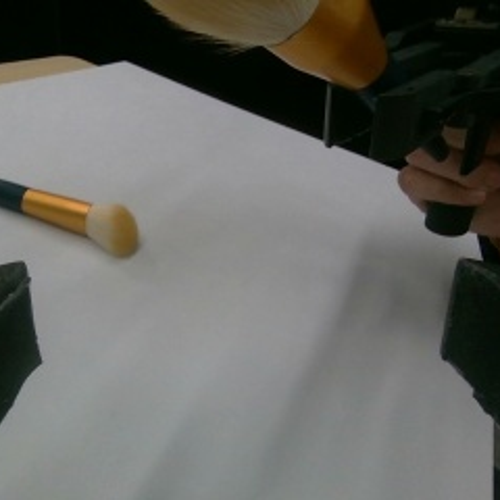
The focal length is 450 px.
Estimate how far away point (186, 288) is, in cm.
27.8
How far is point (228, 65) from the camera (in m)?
1.069
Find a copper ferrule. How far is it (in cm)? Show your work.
Position in the image: (59, 211)
Endpoints: (22, 197), (84, 218)
Apparent size = sqrt((84 - 22)^2 + (218 - 197)^2) = 65 px
True size: about 4.4 cm
Distance = focal length * true size / apparent size = 450 * 4.4 / 65 = 30.5 cm
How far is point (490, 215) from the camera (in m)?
0.257
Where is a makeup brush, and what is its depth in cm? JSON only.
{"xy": [103, 223], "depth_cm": 27.9}
